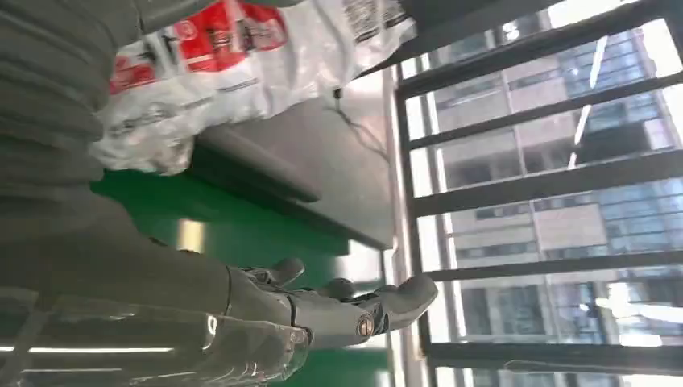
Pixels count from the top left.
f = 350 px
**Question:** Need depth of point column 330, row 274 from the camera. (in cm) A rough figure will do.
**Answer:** 59cm.

